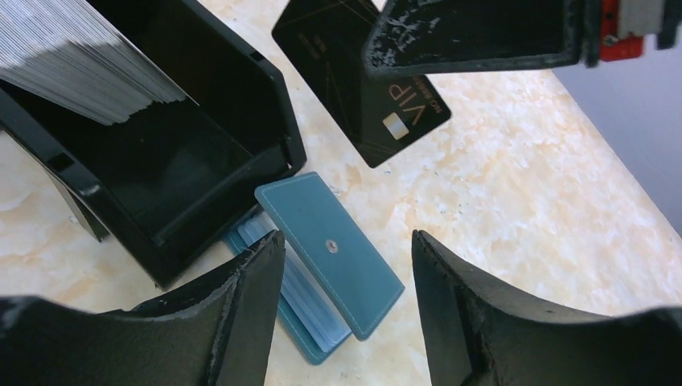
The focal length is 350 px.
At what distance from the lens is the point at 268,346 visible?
0.396ft

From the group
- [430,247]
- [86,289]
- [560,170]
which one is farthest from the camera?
[560,170]

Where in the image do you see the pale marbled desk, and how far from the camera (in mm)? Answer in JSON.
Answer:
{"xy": [523, 202], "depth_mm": 362}

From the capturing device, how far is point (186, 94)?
0.254 m

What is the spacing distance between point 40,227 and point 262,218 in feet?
0.396

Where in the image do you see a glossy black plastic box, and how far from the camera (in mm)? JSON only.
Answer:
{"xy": [266, 89], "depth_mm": 207}

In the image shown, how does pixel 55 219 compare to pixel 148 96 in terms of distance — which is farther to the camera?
pixel 148 96

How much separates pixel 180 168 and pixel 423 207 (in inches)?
7.69

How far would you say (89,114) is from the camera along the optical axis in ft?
0.674

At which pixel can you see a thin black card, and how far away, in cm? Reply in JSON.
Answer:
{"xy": [362, 80], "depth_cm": 15.5}

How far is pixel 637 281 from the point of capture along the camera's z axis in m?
0.376

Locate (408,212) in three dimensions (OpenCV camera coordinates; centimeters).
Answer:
(5.3, 1.7, 29.5)

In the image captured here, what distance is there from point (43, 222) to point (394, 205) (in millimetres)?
233

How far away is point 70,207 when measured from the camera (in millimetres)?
194

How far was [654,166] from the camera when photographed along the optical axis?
1.689ft

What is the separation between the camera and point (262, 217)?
9.18 inches

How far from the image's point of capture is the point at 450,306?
0.305 ft

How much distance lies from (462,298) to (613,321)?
0.045 meters

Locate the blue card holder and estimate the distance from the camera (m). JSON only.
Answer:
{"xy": [334, 269], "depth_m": 0.201}

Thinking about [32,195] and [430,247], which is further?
[32,195]

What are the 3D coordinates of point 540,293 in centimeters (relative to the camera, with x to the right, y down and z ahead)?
(17.5, 9.1, 31.2)
